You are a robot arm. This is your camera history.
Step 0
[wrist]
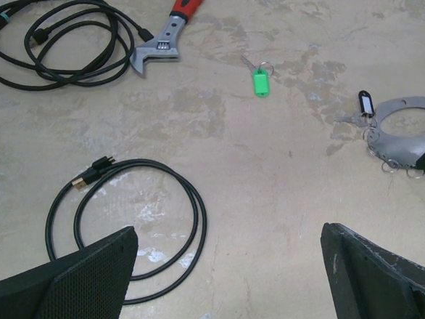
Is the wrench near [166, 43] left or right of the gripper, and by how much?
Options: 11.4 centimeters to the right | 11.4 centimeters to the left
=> 11.4 centimeters to the left
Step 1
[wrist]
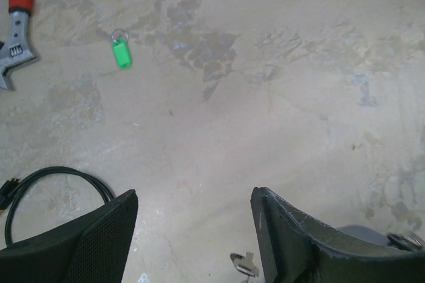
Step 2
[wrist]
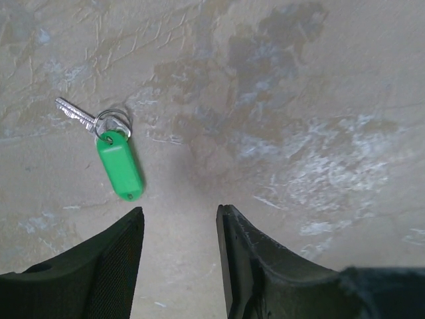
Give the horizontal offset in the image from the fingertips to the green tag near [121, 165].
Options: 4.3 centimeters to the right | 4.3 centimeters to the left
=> 4.3 centimeters to the left
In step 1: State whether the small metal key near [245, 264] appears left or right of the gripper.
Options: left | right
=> right
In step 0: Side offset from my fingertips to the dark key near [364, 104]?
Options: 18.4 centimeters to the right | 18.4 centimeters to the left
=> 18.4 centimeters to the right
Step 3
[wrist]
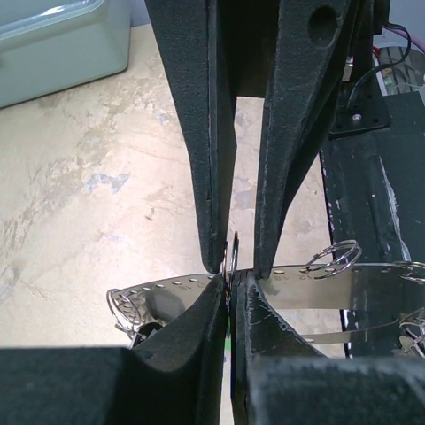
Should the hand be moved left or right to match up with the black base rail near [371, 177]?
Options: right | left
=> right
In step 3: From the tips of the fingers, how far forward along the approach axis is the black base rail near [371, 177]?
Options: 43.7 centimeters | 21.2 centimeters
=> 21.2 centimeters
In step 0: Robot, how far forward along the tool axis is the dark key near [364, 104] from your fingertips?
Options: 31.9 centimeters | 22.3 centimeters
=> 31.9 centimeters
